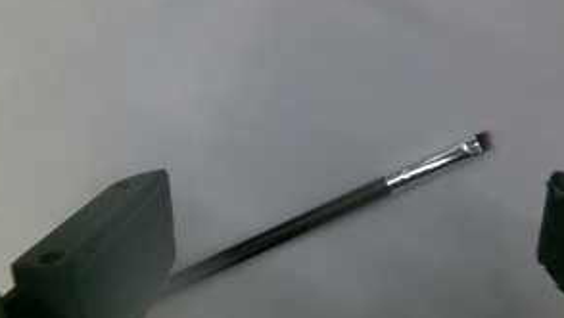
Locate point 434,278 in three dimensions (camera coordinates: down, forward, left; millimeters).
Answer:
(37, 123, -46)

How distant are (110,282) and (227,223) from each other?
0.212 feet

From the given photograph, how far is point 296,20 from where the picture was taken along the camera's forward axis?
134mm

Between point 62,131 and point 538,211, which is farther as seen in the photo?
point 62,131

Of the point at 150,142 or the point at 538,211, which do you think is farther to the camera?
the point at 150,142

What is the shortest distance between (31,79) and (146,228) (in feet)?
0.312

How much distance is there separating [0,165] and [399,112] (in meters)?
0.134

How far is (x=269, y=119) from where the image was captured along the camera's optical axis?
0.134m

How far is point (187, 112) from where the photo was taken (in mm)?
139

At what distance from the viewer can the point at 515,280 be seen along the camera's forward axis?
11.9 cm

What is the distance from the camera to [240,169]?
0.135 metres

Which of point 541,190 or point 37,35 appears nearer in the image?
point 541,190

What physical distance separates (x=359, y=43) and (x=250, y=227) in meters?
0.068

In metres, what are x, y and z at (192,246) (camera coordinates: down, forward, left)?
(0.028, 0.136, 0.028)

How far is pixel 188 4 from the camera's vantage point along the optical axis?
140 millimetres

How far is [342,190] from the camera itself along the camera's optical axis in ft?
0.423

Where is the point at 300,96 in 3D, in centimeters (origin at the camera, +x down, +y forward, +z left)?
(-2.0, 13.3, -0.6)

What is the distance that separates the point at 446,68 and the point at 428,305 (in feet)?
0.241

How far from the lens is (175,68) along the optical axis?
140 millimetres

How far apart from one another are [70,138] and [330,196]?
0.292ft

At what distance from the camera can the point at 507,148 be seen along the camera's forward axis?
0.121 m
